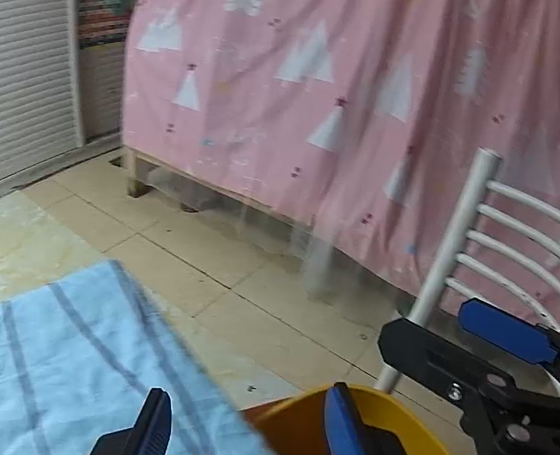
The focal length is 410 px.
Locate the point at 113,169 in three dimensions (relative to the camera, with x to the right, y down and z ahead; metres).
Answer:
(-0.878, -0.337, 2.067)

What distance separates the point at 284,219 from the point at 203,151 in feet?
1.32

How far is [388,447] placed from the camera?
85 mm

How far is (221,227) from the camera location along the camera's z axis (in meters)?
1.71

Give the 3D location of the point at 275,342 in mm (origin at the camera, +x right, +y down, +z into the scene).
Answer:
(-12, 356, 1240)

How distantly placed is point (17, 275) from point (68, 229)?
0.33 metres

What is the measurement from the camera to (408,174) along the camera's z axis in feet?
3.75

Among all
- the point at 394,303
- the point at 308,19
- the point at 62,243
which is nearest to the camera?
the point at 308,19

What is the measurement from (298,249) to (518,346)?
123.8 cm

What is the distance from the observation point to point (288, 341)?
1.25 metres

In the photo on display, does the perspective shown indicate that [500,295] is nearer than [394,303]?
Yes

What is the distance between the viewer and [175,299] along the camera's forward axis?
1.33 m

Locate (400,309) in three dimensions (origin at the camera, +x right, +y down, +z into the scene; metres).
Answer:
(0.407, 0.264, 1.311)

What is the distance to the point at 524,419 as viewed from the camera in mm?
93

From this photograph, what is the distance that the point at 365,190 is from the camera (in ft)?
3.97

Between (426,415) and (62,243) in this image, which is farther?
(62,243)

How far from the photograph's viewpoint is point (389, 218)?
1183 millimetres

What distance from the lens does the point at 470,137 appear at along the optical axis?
1089 millimetres

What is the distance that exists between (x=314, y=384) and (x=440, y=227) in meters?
0.60

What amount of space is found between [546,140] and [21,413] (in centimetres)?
125.8

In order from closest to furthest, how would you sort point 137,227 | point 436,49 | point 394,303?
point 436,49, point 394,303, point 137,227

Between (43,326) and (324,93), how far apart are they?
3.717 ft

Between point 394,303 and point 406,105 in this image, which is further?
point 394,303
